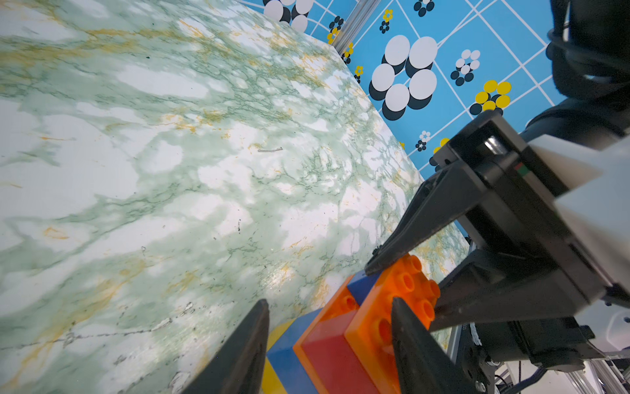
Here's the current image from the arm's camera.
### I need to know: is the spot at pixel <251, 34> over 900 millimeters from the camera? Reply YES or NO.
NO

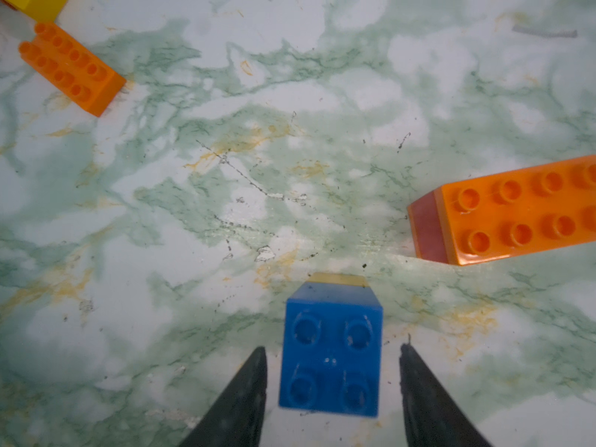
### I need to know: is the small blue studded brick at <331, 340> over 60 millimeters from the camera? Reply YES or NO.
YES

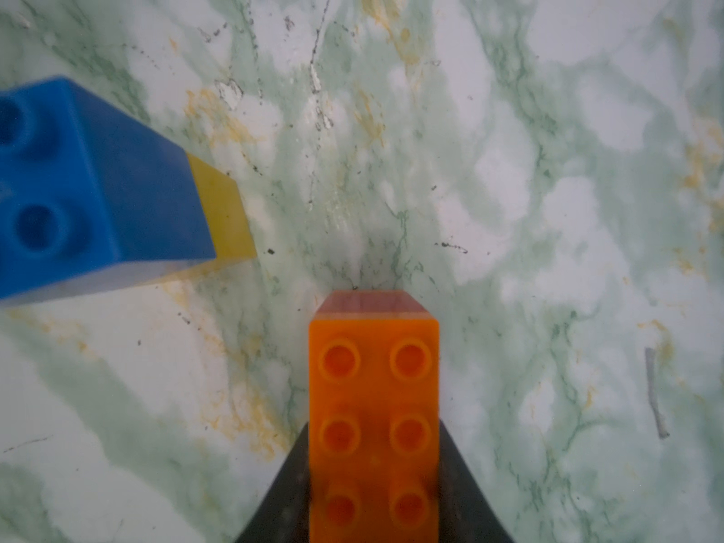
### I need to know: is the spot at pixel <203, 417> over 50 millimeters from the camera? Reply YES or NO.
YES

